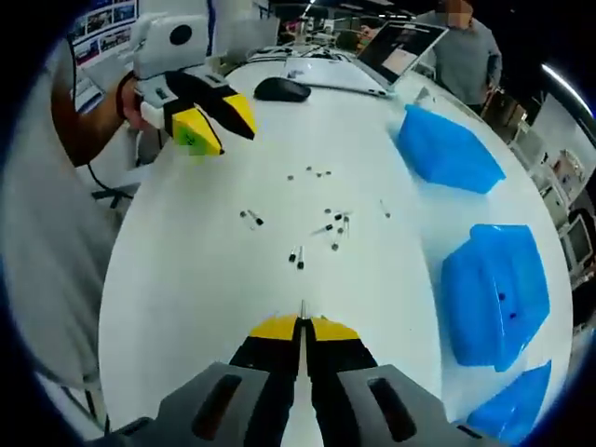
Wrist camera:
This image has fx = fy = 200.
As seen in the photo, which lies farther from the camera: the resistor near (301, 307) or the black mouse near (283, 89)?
black mouse
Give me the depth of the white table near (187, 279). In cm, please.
12.8
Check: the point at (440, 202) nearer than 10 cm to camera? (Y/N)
N
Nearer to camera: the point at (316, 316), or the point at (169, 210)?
point at (316, 316)
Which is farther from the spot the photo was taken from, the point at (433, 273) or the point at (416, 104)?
point at (416, 104)
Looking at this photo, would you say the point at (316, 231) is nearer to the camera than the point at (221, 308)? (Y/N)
N
